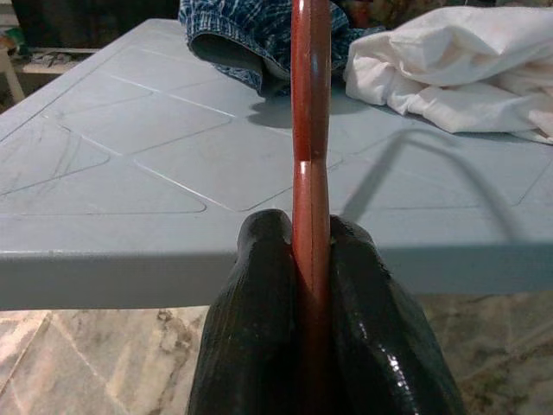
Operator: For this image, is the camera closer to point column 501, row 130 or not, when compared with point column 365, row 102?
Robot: yes
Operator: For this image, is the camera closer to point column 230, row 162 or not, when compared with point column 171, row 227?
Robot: no
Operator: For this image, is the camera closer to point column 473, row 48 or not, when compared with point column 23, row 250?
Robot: no
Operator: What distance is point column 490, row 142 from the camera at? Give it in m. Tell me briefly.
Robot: It's 0.324 m away.
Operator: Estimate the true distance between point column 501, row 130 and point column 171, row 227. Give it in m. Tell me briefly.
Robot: Straight line: 0.309 m.
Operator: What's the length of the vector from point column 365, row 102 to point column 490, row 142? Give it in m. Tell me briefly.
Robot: Somewhere around 0.134 m.
